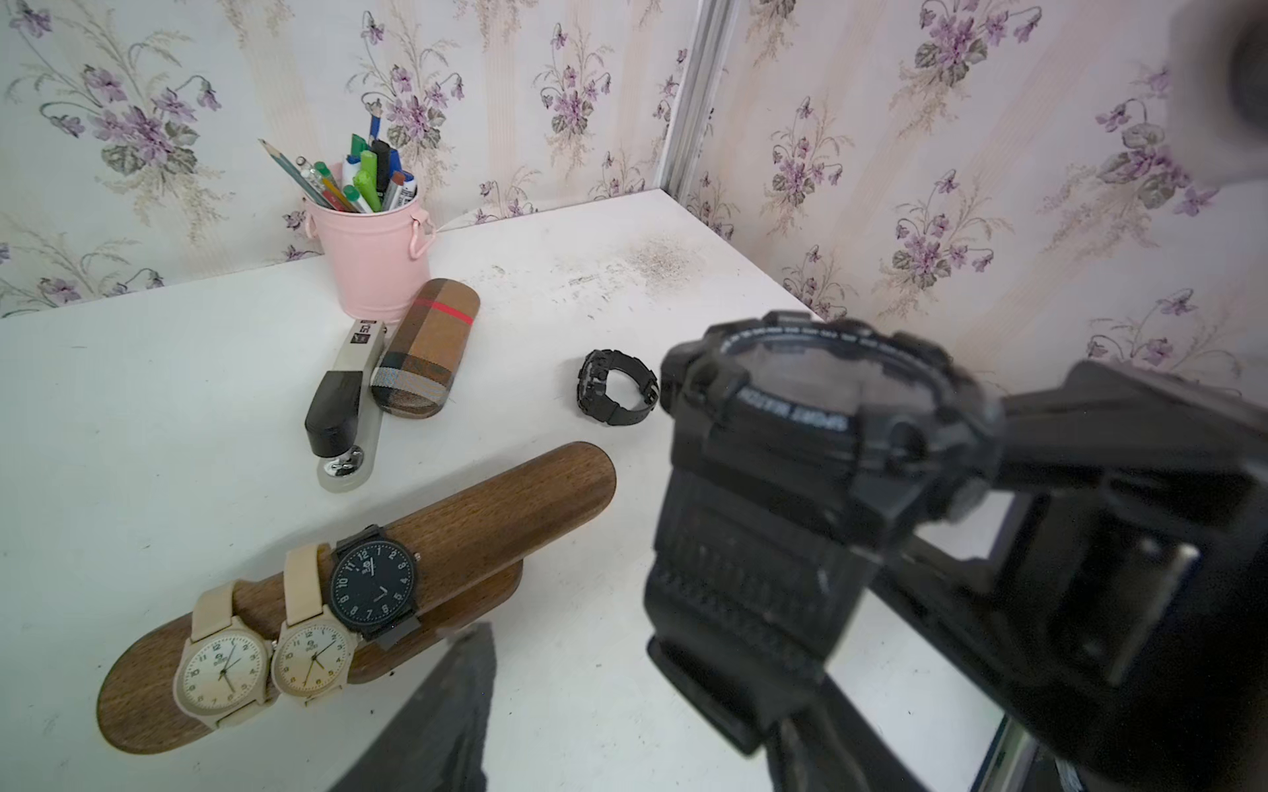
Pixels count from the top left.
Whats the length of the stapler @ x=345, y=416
14.3 centimetres.

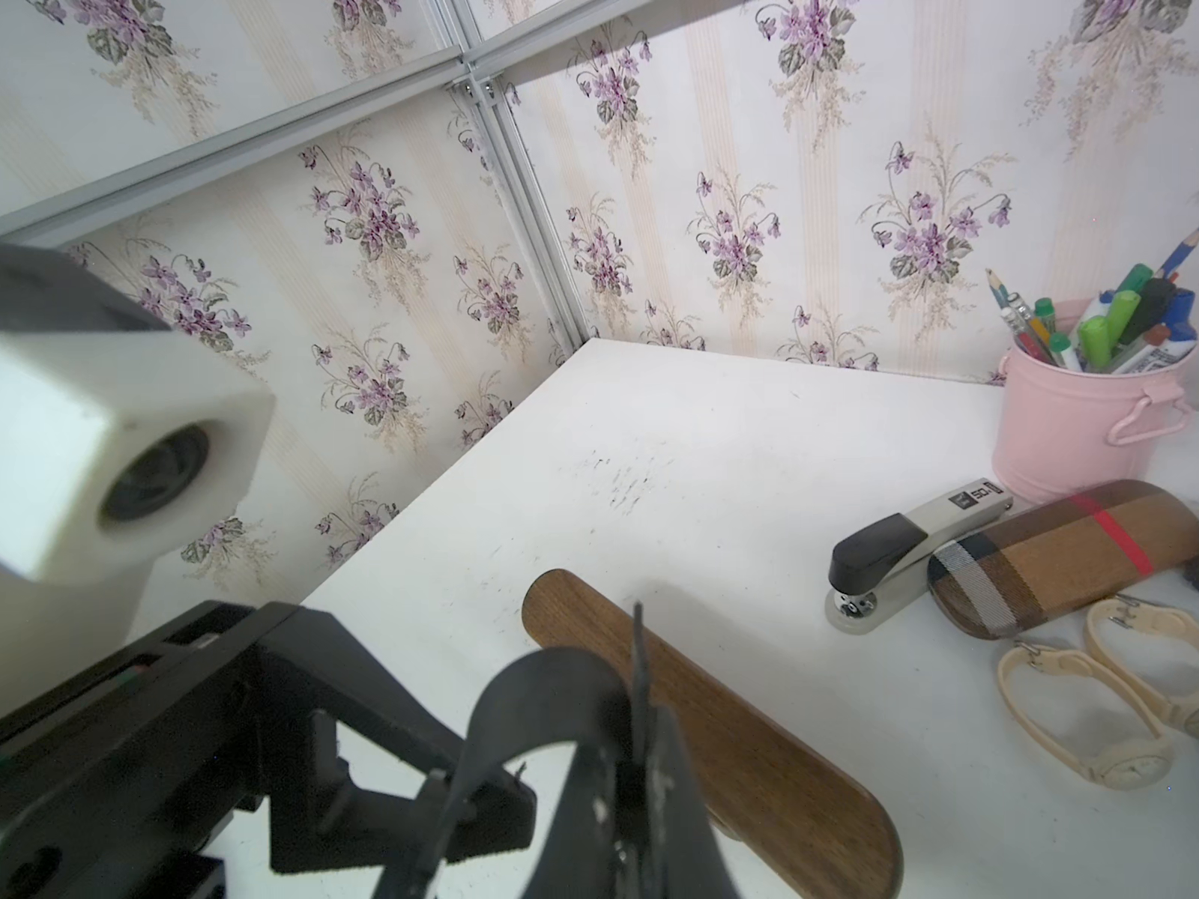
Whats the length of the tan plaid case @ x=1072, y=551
16.0 centimetres.

